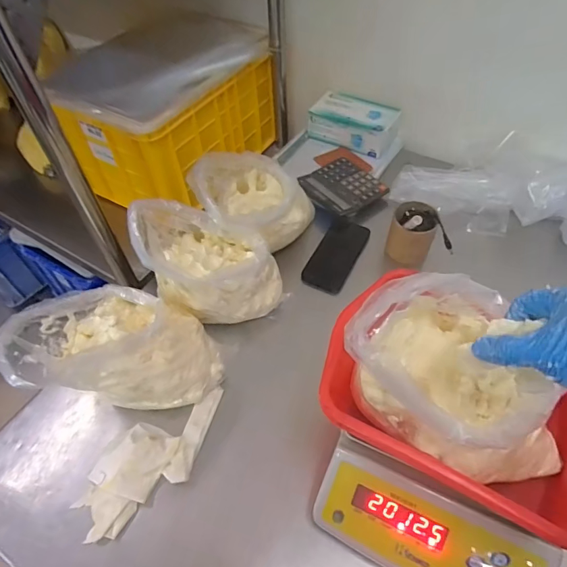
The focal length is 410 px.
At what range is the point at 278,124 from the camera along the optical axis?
114.7 cm

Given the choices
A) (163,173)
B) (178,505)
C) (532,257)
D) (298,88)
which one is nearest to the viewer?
(178,505)

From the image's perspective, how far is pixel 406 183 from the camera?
851 mm

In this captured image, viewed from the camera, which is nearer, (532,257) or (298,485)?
(298,485)

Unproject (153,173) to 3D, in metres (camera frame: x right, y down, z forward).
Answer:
(-0.279, -0.236, 0.880)

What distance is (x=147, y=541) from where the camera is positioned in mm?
528

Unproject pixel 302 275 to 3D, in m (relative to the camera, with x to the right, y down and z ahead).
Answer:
(0.035, -0.016, 0.776)

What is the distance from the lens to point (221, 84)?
0.896 meters

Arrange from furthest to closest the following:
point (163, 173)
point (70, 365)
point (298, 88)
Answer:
point (298, 88) → point (163, 173) → point (70, 365)

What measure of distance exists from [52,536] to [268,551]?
0.920ft

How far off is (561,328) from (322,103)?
0.890m

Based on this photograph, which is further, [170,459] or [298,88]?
[298,88]

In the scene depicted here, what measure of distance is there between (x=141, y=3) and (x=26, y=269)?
1012mm

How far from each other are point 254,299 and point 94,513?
0.366 metres

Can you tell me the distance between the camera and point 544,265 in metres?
0.782

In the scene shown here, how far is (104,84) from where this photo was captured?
89.9 cm

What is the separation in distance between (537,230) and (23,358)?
2.798 feet

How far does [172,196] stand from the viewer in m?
0.933

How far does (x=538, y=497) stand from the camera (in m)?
0.440

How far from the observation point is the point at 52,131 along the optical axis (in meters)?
0.595

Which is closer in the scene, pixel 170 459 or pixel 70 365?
pixel 70 365

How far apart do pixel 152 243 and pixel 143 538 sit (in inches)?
15.64

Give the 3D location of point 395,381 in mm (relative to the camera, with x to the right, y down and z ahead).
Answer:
(93, 81, 339)
